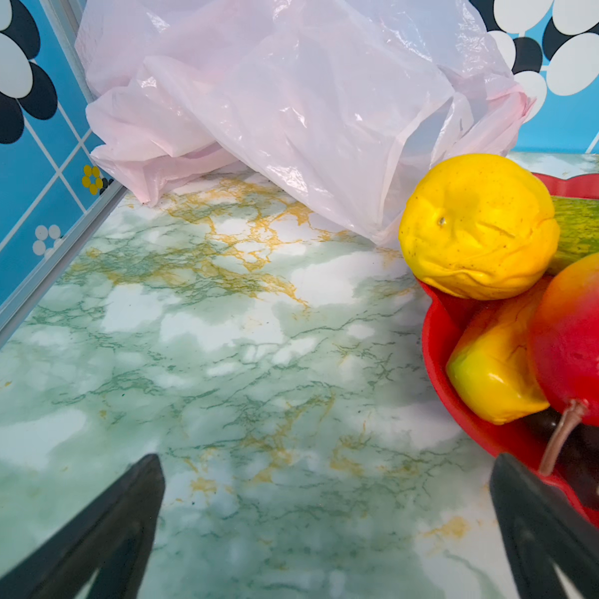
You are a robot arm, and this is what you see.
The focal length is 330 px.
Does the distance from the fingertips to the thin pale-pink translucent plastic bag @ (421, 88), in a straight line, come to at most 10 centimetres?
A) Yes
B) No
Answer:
B
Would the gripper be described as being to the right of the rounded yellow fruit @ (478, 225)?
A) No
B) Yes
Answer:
A
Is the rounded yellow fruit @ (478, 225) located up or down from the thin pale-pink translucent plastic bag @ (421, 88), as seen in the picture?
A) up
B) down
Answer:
B
